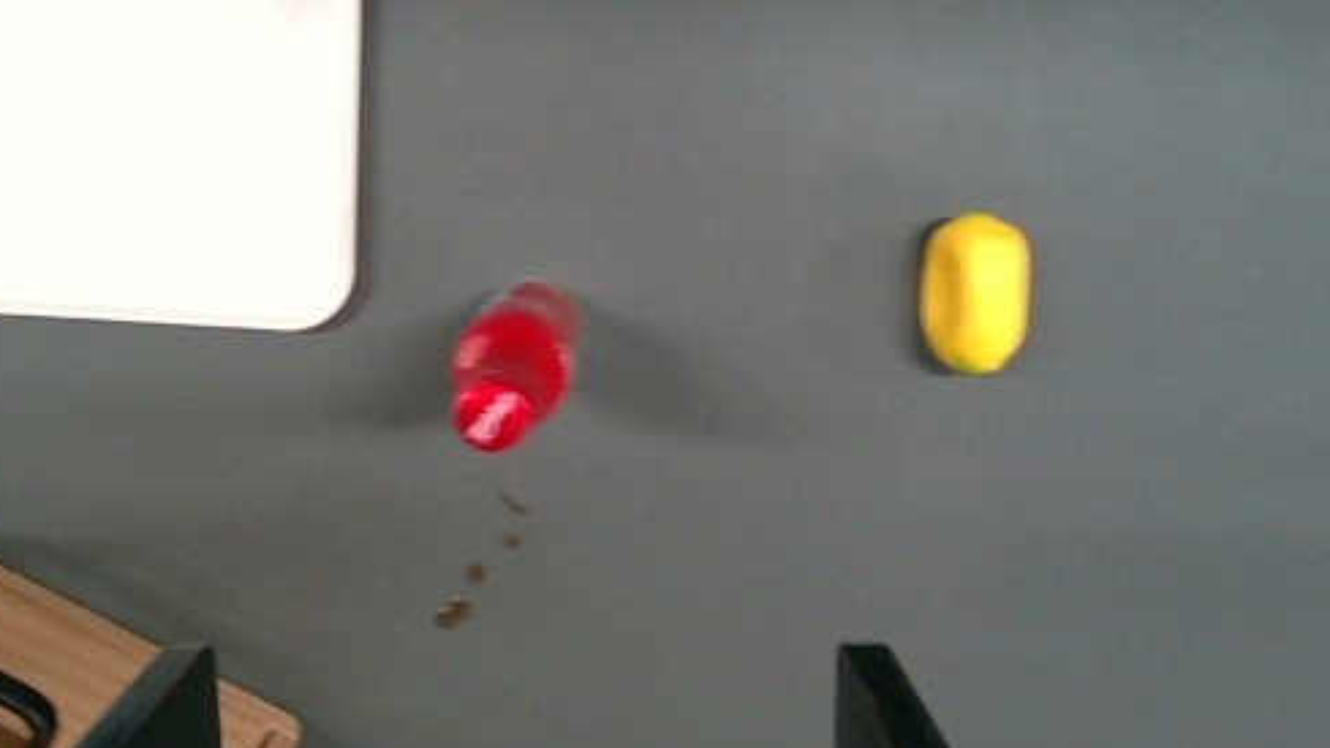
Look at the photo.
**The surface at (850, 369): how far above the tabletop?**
0.000 m

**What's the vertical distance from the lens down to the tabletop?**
0.556 m

